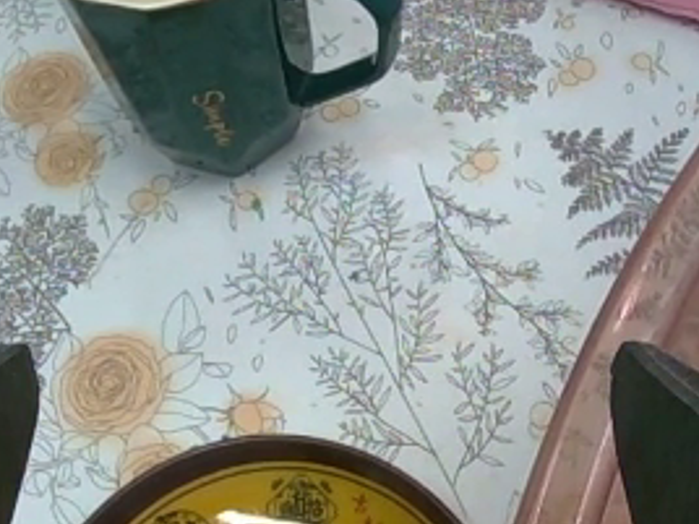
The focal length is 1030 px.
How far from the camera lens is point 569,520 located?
6.82 inches

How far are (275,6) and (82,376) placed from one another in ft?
0.493

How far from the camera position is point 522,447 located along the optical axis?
1.123ft

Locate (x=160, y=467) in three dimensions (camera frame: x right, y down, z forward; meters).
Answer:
(-0.061, 0.066, 0.329)

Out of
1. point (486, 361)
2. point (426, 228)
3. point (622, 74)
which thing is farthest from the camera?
point (622, 74)

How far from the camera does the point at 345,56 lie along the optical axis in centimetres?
43.1

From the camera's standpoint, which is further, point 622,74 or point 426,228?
point 622,74

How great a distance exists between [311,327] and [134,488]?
0.282 feet

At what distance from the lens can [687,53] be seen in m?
0.414

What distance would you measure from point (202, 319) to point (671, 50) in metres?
0.217

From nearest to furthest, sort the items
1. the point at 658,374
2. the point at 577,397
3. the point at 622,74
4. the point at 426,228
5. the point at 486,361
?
the point at 658,374 → the point at 577,397 → the point at 486,361 → the point at 426,228 → the point at 622,74

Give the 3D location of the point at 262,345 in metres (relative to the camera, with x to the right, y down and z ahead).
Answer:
(-0.032, 0.030, 0.370)

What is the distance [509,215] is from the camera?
386mm

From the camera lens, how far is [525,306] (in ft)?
1.205

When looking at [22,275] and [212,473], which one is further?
[22,275]

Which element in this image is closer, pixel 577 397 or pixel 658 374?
pixel 658 374

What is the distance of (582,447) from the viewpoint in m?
0.179

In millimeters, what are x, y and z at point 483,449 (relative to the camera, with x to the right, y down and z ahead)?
(44, 62, 343)

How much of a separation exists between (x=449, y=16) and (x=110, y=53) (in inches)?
6.47

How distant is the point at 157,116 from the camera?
359mm

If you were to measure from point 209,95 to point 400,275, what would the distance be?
0.096 metres

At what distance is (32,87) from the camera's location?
44.1cm
